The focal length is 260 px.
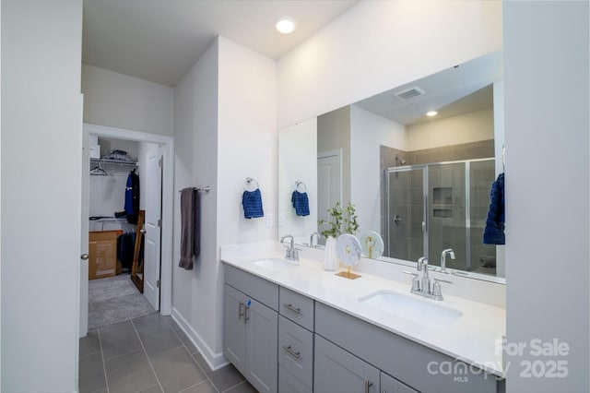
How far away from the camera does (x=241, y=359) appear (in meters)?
1.91

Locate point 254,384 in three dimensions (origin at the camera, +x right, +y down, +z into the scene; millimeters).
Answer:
(-271, 1269, 1750)

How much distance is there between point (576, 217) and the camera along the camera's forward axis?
62 cm

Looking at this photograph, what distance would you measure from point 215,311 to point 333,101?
6.44 feet

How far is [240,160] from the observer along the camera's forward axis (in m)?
2.29

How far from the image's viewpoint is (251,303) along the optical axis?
5.95ft

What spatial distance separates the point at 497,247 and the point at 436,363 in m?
0.67

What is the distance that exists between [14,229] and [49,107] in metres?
0.72

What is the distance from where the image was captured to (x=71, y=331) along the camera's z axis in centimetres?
160

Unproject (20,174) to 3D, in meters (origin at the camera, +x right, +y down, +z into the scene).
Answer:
(-1.55, -0.12, 1.46)

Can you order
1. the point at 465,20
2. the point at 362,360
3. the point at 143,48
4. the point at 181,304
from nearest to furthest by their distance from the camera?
the point at 362,360
the point at 465,20
the point at 143,48
the point at 181,304

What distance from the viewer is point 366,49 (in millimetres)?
1763

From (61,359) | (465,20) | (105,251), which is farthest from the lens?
(105,251)

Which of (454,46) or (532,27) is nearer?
(532,27)

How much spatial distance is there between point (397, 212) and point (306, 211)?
2.74 ft

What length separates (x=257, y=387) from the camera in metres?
1.73

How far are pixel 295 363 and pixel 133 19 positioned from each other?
2.68 metres

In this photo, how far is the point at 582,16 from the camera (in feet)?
1.98

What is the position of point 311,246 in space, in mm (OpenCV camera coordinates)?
(136, 422, 2174)

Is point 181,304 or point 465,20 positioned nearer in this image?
point 465,20

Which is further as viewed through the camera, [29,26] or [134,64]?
[134,64]

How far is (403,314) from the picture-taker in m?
1.35

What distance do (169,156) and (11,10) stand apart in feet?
5.63
